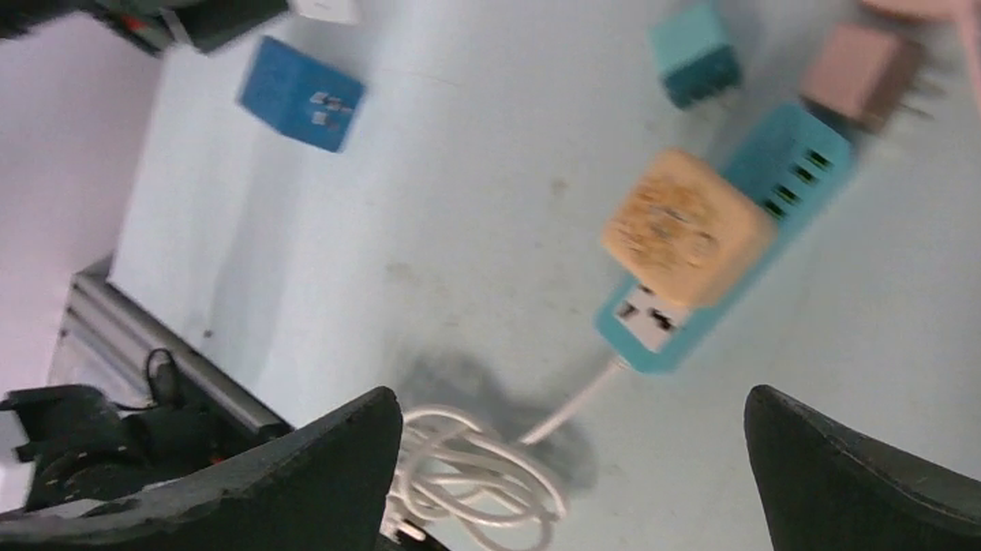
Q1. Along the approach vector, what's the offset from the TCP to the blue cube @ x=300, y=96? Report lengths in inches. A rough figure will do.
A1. Approximately 13 in.

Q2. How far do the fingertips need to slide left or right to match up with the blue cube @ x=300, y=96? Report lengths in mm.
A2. Left 199 mm.

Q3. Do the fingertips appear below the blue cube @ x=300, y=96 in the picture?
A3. Yes.

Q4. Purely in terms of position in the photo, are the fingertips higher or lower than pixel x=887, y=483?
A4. Higher.

